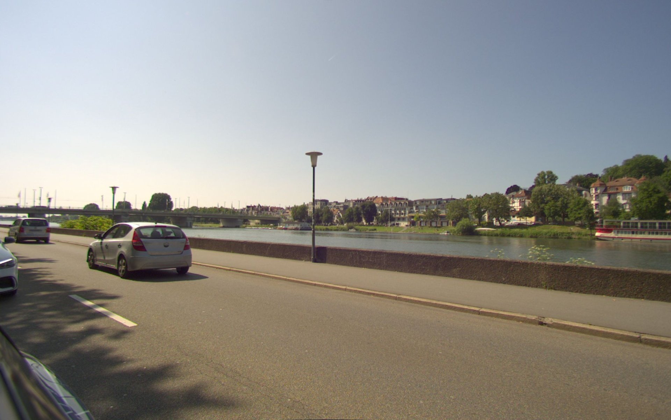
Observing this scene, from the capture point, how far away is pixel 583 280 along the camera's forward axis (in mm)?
7553

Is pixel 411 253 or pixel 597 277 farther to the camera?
pixel 411 253

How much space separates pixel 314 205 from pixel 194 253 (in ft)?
16.5

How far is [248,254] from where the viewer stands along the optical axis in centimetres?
1540

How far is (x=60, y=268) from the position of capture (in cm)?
1094

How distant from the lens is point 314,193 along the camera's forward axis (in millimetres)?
12824

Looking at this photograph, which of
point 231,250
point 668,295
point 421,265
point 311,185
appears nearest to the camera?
point 668,295

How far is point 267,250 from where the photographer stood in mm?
14528

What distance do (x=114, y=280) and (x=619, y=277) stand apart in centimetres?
1168

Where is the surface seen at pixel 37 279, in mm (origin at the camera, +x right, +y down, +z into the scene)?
(-7337, 1720, 8738)

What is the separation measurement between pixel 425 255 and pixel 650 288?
474cm

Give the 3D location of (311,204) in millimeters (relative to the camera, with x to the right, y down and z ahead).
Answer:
(-675, -132, 12742)

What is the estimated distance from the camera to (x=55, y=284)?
8.10m

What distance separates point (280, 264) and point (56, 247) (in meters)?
17.1

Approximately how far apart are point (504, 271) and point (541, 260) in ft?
5.02

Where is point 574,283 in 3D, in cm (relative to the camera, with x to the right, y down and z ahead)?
(536, 159, 766)

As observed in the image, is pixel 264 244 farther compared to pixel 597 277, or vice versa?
pixel 264 244

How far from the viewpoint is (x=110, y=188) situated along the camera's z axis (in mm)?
26708

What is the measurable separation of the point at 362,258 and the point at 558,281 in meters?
5.40

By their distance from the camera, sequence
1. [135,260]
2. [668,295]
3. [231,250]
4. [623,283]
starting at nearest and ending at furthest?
1. [668,295]
2. [623,283]
3. [135,260]
4. [231,250]

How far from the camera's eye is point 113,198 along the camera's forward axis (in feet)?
87.0

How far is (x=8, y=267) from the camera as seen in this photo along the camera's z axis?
680 cm
